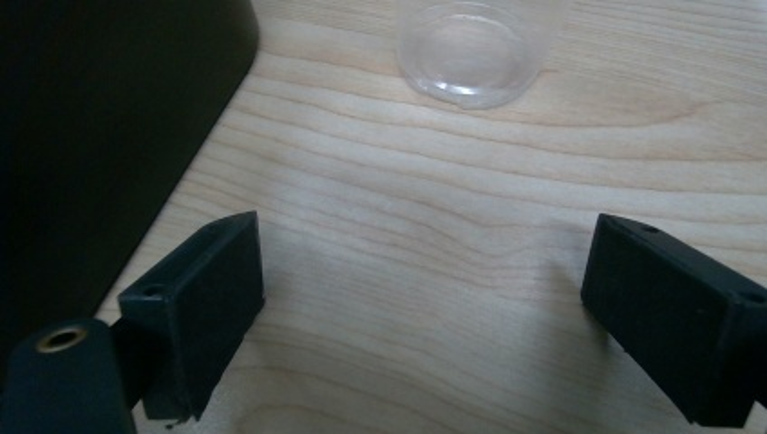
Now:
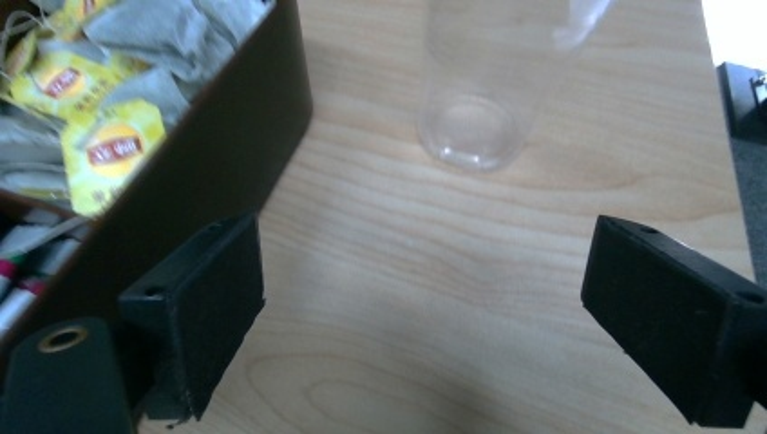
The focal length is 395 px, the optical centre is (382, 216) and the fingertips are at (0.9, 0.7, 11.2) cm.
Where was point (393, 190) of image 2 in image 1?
[365, 138]
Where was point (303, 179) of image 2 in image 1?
[244, 129]
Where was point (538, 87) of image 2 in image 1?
out of view
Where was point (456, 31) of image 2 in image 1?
out of view
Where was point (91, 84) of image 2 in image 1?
out of view
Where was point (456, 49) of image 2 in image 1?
out of view
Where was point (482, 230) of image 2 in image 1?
[486, 184]
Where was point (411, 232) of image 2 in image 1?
[390, 191]
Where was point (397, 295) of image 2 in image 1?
[370, 278]
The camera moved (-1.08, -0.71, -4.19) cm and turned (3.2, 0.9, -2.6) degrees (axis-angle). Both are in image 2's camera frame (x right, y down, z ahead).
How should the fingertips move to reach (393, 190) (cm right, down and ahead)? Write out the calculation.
Same point in image 1: (365, 138)
Lens distortion: small
With the camera's turn undone = (365, 138) rotated by (-3.2, -0.9, 2.6) degrees = (362, 160)
Disparity in x = 362 - 393 = -31 px
Pixels from centre = 362 - 382 = -20 px
Depth = (focal length * move right - pixels from centre * move ahead) / disparity = (395 * (-1.08) - (-20) * (-4.19)) / (-31) = (-426.6 - 83.8) / (-31) = -510.4 / (-31) = 16.5 cm
Right of the camera = (x - centre x) * depth / focal length = (393 - 382) * 16.5 / 395 = 0.5 cm
Down from the camera = (y - centre y) * depth / focal length = (190 - 216) * 16.5 / 395 = -1.1 cm
Offset = (right, down, depth) - fingertips = (0.5, -1.1, 16.5) - (0.9, 0.7, 11.2) = (-0.4, -1.8, 5.3) cm
If I closed now, would that point be between the fingertips? no
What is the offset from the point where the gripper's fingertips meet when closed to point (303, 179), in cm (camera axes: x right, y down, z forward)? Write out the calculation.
Same point in image 1: (244, 129)
Lens distortion: small
With the camera's turn undone = (244, 129) rotated by (-3.2, -0.9, 2.6) degrees = (242, 145)
Disparity in x = 242 - 303 = -61 px
Pixels from centre = 242 - 382 = -140 px
Depth = (focal length * move right - pixels from centre * move ahead) / disparity = (395 * (-1.08) - (-140) * (-4.19)) / (-61) = (-426.6 - 586.6) / (-61) = -1013.2 / (-61) = 16.6 cm
Right of the camera = (x - centre x) * depth / focal length = (303 - 382) * 16.6 / 395 = -3.3 cm
Down from the camera = (y - centre y) * depth / focal length = (179 - 216) * 16.6 / 395 = -1.6 cm
Offset = (right, down, depth) - fingertips = (-3.3, -1.6, 16.6) - (0.9, 0.7, 11.2) = (-4.2, -2.3, 5.4) cm
If I closed now, would that point be between the fingertips? no
